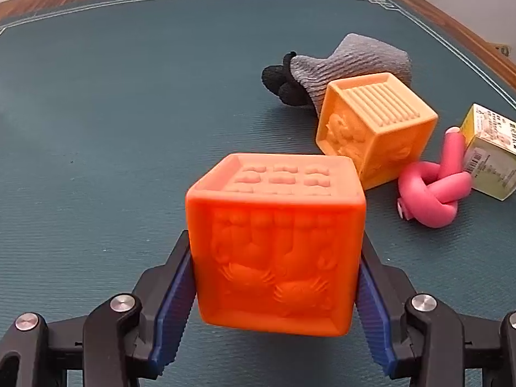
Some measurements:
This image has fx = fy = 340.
If a line-scan sensor read this frame column by column starting from the left edge, which would it capture first, the orange embossed cube at <275, 225> or the grey sock at <358, 55>?
the orange embossed cube

Suppose you list the objects from nearest to farthest relative to the camera. Is the grey sock at <358, 55> listed later than the orange embossed cube at <275, 225>?
yes

In 'from the camera, the orange embossed cube at <275, 225> is on the ___ of the grey sock at <358, 55>', which option is incorrect, right or left?
right

Imagine walking toward the camera from a point far beyond both objects along its line of sight. Which would you reach first, the orange embossed cube at <275, 225> or the grey sock at <358, 55>?
the grey sock

